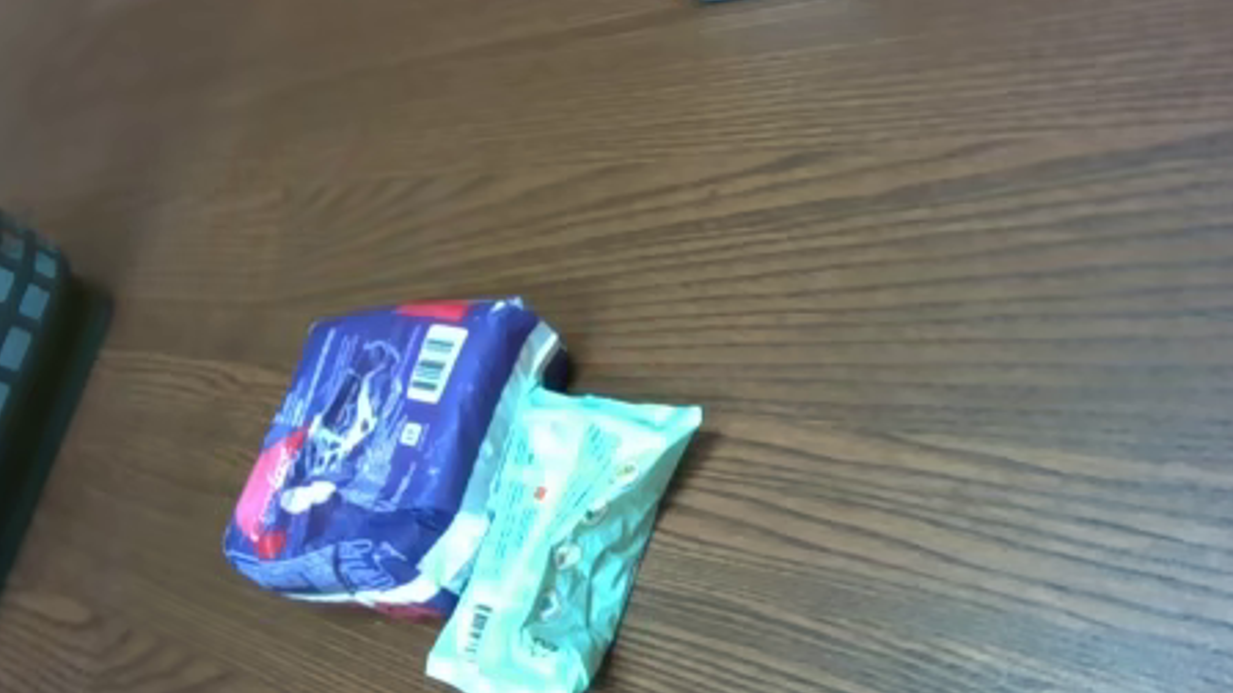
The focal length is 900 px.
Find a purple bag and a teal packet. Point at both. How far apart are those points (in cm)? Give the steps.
Purple bag: pixel (359, 526), depth ≈ 34.0 cm
Teal packet: pixel (595, 446), depth ≈ 33.6 cm
Offset in the image plane ≈ 9.5 cm
Depth offset = 34.0 − 33.6 = 0.4 cm
Straight-line distance = √(offset in the image plane² + depth offset²) = √(9.5² + 0.4²) = 9.5 cm
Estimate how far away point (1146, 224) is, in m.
0.295
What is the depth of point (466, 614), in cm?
33.4
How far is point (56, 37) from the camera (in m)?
0.902
